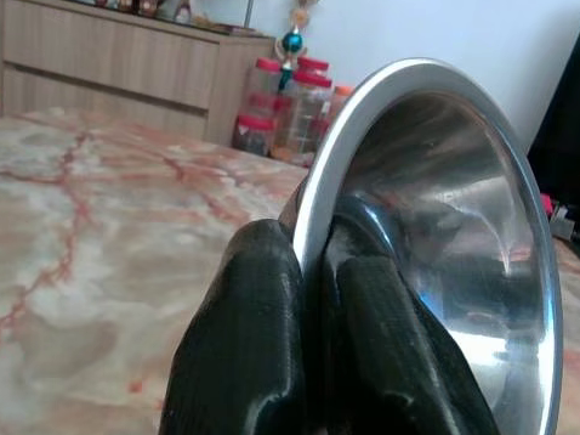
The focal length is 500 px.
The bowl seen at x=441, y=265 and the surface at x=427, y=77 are 80 mm apart.
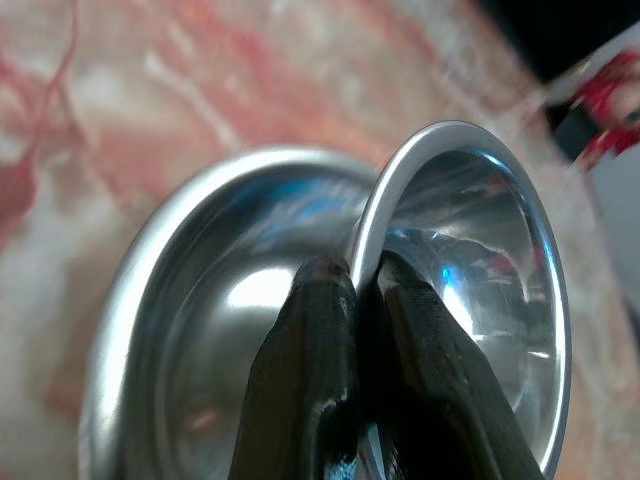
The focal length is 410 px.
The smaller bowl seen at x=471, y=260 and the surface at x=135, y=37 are 175 mm apart.
